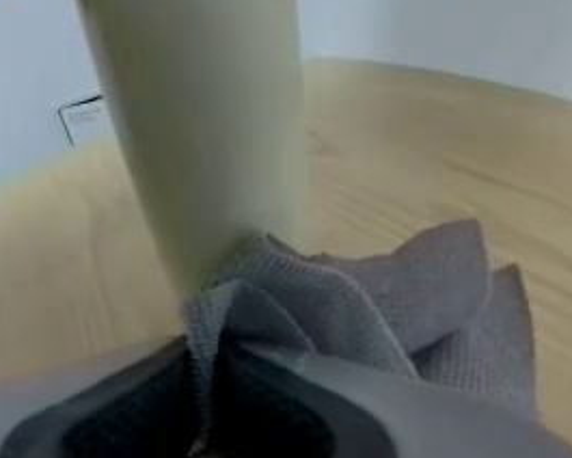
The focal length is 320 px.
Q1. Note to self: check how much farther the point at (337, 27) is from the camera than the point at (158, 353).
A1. ~0.369 metres.

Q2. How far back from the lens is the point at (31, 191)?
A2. ~0.242 metres.

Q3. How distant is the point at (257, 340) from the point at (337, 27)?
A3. ~0.504 metres.

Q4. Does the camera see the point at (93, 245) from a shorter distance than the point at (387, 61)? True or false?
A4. True.

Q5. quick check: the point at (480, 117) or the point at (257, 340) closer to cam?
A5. The point at (257, 340).

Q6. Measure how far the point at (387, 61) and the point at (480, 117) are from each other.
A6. ~0.215 metres.

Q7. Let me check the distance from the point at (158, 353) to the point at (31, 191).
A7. ~0.260 metres.

